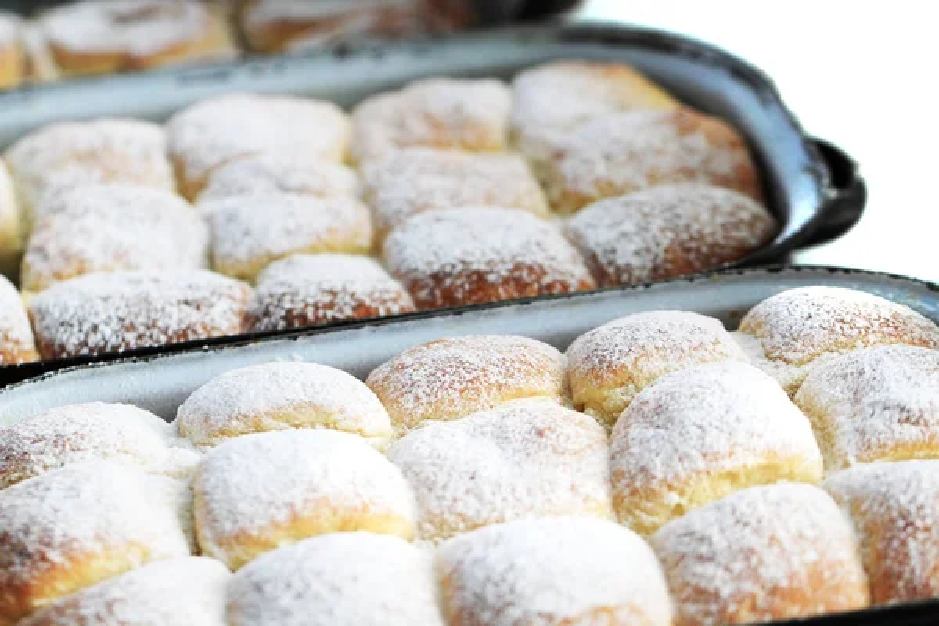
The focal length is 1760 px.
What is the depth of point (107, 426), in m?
0.561
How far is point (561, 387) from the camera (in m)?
0.594
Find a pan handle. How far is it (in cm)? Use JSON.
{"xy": [841, 194], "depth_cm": 70.5}
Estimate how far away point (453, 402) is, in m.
0.575
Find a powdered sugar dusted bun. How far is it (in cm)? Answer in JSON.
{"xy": [506, 468], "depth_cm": 54.1}
